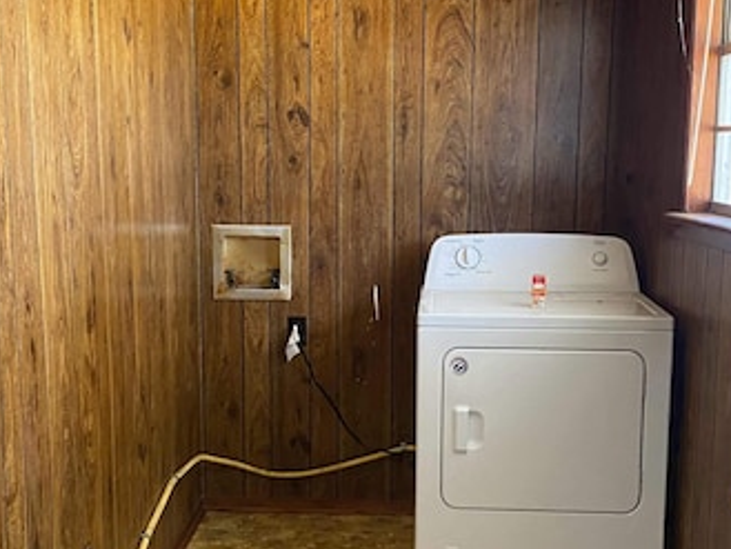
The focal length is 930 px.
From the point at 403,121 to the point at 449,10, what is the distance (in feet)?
1.29

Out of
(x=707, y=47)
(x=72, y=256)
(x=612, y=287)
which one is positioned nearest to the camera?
(x=72, y=256)

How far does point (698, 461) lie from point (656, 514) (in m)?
0.25

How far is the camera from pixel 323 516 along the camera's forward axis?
10.8ft

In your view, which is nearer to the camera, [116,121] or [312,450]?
[116,121]

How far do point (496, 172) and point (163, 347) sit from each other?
49.2 inches

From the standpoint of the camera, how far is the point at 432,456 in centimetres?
256

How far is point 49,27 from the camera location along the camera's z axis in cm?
188

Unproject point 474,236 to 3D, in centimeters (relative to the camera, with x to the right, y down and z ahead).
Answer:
(36, -12, 303)

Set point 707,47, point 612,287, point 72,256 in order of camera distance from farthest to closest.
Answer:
point 612,287 > point 707,47 > point 72,256

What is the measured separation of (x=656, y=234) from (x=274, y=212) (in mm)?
1275

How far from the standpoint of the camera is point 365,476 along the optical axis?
3331 millimetres

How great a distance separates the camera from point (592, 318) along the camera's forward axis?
2481 mm

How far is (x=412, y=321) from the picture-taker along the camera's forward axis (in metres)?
3.25

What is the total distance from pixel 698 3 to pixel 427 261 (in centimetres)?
117

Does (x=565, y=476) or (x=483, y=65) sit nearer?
(x=565, y=476)

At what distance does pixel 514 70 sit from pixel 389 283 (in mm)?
833

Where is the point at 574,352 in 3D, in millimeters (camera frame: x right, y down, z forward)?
(565, 210, 2483)

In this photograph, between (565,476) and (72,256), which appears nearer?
(72,256)

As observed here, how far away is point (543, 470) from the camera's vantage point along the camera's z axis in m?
2.53

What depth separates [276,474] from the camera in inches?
130

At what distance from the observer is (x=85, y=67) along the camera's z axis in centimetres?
209

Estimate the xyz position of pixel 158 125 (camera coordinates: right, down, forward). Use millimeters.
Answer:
(-599, -431, 2735)
